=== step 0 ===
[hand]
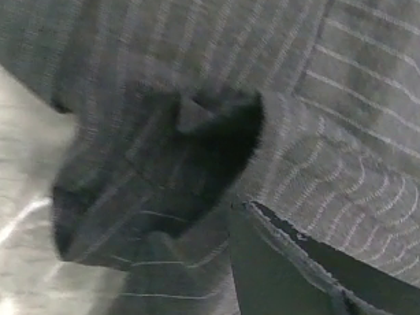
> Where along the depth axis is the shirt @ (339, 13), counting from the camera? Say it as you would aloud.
two hundred thirty-five millimetres
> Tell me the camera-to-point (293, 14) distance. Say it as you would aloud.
two hundred twenty-three millimetres
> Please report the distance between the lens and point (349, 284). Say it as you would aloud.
ninety millimetres
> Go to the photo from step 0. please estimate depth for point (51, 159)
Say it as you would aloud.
two hundred twenty millimetres
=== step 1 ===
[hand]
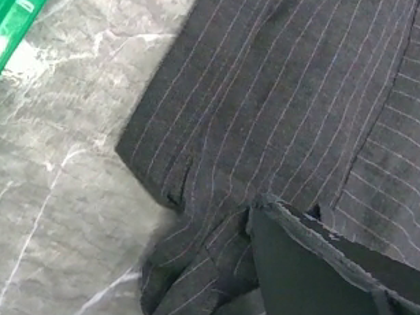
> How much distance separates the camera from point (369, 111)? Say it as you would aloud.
three hundred thirty-three millimetres
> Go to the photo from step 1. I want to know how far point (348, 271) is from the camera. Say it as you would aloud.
ninety-six millimetres
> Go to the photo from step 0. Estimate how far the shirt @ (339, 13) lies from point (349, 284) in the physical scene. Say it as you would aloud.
one hundred sixty-nine millimetres
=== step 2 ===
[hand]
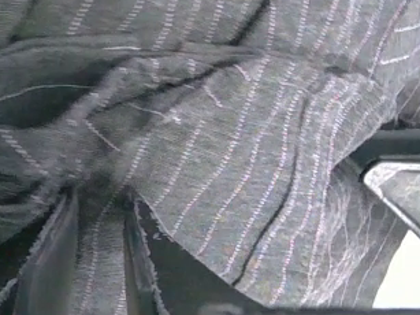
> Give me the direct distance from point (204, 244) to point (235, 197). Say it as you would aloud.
nineteen millimetres
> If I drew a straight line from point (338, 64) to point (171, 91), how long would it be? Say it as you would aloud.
seventy-nine millimetres
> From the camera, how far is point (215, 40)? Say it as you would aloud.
one hundred sixty millimetres
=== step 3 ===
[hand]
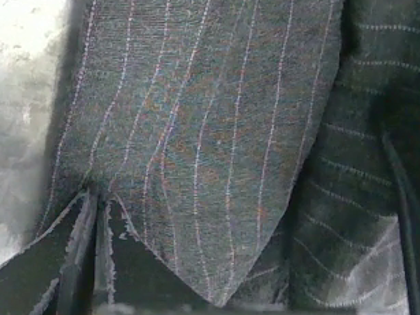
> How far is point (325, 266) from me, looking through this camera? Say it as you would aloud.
one hundred eighty-eight millimetres
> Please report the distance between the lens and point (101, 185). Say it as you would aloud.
one hundred forty-three millimetres
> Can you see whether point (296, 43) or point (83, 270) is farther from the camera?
point (296, 43)
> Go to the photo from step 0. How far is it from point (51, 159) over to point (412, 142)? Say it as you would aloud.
one hundred seventy-three millimetres
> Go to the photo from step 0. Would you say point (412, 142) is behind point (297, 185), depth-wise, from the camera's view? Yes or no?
yes
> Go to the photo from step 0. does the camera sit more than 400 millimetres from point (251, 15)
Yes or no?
no
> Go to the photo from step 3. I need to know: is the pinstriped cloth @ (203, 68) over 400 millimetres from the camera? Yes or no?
no
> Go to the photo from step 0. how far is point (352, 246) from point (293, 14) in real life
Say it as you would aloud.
one hundred two millimetres
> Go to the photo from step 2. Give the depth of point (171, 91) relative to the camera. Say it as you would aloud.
one hundred forty-nine millimetres
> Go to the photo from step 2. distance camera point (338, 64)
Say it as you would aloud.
two hundred two millimetres
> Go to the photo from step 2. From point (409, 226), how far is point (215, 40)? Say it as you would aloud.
one hundred thirty-one millimetres
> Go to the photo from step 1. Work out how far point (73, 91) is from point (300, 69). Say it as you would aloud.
one hundred twenty-seven millimetres
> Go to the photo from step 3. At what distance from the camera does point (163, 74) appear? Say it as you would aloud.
one hundred thirty-seven millimetres
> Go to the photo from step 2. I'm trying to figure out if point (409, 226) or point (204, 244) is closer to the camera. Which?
point (204, 244)
